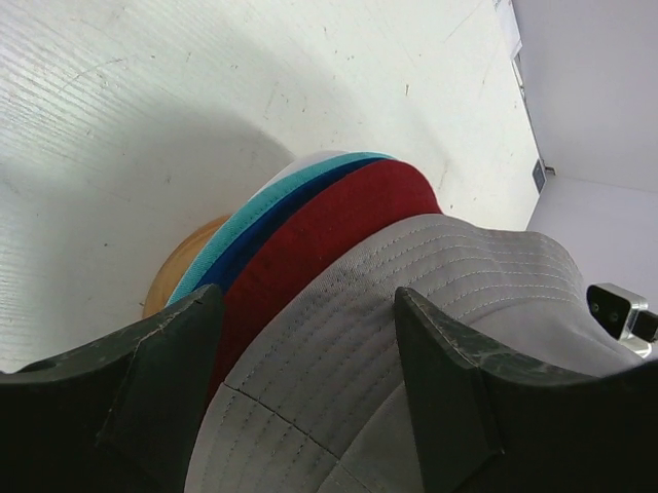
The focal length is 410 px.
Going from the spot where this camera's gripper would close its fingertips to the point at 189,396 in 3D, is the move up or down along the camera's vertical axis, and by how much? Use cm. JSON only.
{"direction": "down", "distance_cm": 2.5}

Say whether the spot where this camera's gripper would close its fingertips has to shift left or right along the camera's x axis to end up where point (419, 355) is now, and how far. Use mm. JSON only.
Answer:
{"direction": "right", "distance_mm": 32}

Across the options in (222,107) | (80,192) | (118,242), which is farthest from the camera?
(222,107)

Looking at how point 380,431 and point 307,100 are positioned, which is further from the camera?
point 307,100

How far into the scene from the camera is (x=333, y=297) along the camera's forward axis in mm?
156

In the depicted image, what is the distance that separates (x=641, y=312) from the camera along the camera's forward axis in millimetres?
345

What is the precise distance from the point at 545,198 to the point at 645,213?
7.25 inches

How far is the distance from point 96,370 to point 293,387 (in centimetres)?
9.1

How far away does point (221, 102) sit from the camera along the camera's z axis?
260mm

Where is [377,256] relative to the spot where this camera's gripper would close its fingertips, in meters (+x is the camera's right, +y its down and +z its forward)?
(0.028, -0.014, 0.012)

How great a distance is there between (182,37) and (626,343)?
0.42 m

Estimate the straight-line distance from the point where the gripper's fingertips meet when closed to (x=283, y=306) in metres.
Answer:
0.01

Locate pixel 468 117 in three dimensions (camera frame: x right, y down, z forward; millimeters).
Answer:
(187, -169, 511)

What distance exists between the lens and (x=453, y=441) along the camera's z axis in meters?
0.08

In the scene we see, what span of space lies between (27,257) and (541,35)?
655mm

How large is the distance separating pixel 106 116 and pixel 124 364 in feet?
0.59

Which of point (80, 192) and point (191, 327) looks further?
point (80, 192)

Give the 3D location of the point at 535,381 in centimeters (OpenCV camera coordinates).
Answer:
(3.3, 2.0, 6.1)

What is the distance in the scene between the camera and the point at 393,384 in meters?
0.15

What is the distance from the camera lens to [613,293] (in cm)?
35.8

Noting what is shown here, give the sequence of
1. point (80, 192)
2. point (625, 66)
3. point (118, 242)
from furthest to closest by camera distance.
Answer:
point (625, 66)
point (118, 242)
point (80, 192)

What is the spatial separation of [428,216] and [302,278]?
0.209 feet

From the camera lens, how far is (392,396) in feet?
0.47

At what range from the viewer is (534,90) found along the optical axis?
67.6 cm

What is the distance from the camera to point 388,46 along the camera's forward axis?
1.183 feet

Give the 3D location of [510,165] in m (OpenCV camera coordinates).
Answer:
(0.318, -0.142, 0.674)

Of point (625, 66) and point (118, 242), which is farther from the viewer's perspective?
point (625, 66)
